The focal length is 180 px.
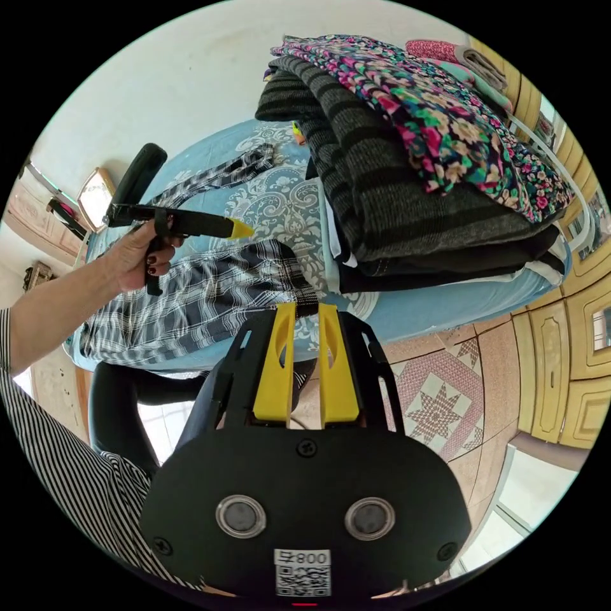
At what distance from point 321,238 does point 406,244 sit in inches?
9.63

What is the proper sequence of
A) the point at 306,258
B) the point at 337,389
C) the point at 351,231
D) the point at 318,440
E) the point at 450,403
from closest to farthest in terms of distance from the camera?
the point at 318,440 < the point at 337,389 < the point at 351,231 < the point at 306,258 < the point at 450,403

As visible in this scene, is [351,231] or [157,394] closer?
[351,231]

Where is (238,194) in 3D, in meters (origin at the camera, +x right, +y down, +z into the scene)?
(-0.177, -0.299, 0.378)

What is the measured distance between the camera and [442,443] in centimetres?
64.5

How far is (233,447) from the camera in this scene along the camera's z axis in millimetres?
43

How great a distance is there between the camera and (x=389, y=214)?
0.239 ft

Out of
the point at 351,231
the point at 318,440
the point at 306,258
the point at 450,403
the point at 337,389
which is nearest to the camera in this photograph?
the point at 318,440

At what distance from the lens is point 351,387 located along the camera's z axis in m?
0.07

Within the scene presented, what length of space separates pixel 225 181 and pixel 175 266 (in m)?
0.27

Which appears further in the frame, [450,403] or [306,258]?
[450,403]

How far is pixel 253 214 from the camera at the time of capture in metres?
0.35

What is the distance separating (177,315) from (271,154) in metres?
0.50

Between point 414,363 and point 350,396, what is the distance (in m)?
0.90

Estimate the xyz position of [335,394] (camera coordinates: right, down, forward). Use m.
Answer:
(0.011, 0.033, 0.067)

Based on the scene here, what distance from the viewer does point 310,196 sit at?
337mm

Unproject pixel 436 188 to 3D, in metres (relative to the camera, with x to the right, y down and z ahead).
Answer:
(0.062, -0.060, 0.061)

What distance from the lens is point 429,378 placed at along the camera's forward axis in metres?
0.74

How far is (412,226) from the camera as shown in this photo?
0.246ft

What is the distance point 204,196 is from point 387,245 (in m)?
0.57

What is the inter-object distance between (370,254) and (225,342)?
0.30 meters

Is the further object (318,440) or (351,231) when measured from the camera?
(351,231)

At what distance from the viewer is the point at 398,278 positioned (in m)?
0.22
